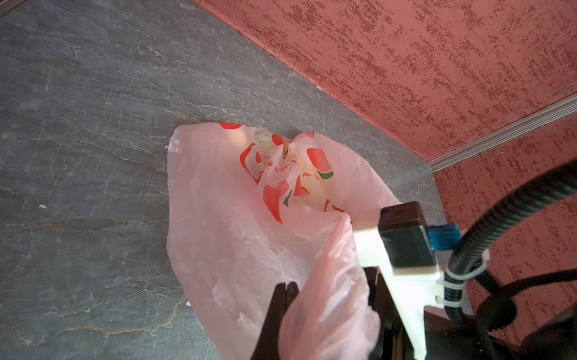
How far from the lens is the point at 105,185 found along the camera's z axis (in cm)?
25.8

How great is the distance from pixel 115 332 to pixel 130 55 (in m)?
0.379

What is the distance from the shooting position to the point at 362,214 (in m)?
0.144

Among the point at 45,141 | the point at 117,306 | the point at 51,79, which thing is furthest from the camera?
the point at 51,79

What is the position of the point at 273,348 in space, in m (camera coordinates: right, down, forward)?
(-0.004, 0.048, 0.061)

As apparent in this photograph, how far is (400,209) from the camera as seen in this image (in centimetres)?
13.1

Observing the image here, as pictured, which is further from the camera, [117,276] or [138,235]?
[138,235]

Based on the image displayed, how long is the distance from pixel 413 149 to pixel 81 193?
3.223ft

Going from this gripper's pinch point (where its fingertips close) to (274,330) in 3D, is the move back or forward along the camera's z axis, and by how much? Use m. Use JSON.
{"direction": "back", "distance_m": 0.027}

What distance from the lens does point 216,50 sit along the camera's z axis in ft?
1.487

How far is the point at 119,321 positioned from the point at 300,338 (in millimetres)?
261

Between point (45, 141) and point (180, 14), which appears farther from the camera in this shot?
point (180, 14)

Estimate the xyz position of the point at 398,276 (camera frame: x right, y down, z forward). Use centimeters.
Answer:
(7.1, 5.8, 12.9)

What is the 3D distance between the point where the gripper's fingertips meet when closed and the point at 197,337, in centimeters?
22.9

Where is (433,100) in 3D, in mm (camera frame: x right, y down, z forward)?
(469, -232, 642)

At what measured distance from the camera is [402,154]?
0.742 meters

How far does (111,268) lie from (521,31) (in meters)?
0.890

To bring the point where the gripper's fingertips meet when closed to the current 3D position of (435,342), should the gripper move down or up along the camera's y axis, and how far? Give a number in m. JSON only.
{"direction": "down", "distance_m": 0.060}

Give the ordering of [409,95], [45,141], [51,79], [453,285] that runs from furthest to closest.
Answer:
[409,95]
[51,79]
[45,141]
[453,285]

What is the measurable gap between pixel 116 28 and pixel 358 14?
49.8 cm

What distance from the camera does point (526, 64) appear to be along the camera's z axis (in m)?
0.528

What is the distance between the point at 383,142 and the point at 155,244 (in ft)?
2.288

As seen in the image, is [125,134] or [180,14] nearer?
[125,134]

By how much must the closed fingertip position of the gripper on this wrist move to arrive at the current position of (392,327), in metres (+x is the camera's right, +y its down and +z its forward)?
(0.080, 0.052, 0.056)

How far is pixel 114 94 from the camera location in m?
0.305

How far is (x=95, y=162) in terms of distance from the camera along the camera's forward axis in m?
0.261

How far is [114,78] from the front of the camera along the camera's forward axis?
314 mm
